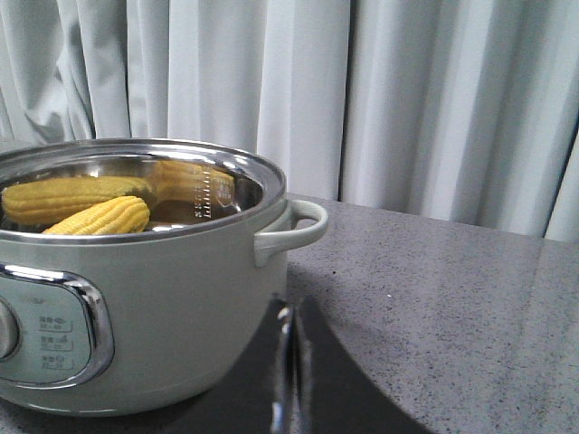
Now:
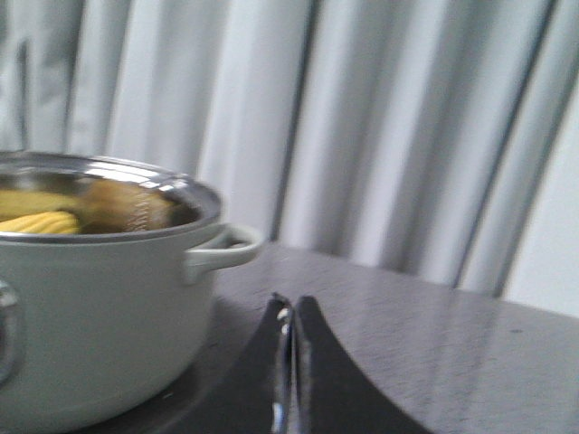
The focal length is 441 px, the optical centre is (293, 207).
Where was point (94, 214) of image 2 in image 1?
[162, 194]
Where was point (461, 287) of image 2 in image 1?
[550, 238]
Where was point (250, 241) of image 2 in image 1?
[315, 217]
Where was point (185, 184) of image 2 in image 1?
[245, 159]
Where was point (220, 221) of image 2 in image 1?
[284, 195]
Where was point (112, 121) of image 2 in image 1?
[168, 95]
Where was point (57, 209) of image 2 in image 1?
[127, 192]
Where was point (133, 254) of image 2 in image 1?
[204, 243]
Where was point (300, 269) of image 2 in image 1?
[368, 230]
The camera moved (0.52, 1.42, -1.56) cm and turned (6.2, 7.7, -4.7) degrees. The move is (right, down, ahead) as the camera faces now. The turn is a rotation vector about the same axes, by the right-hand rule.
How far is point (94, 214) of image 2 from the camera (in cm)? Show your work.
Match in image 1: (162, 194)
Lens distortion: small
Without the rotation = (162, 194) rotated by (-6.2, -7.7, 4.7) degrees = (94, 229)
Shift in y = 229 - 214 = 15 px
Pixels from centre = 229 - 207 = 22 px
Depth = (focal length * move down - pixels from centre * move ahead) / shift = (441 * 1.42 - 22 * (-1.56)) / 15 = (626.22 - (-34.32)) / 15 = 660.54 / 15 = 44.0 cm
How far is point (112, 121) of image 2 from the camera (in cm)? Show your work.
Match in image 1: (168, 95)
Lens distortion: small
Without the rotation = (168, 95) rotated by (-6.2, -7.7, 4.7) degrees = (113, 128)
Shift in y = 128 - 121 = 7 px, too small to triangulate
Depth by eye: about 78.2 cm
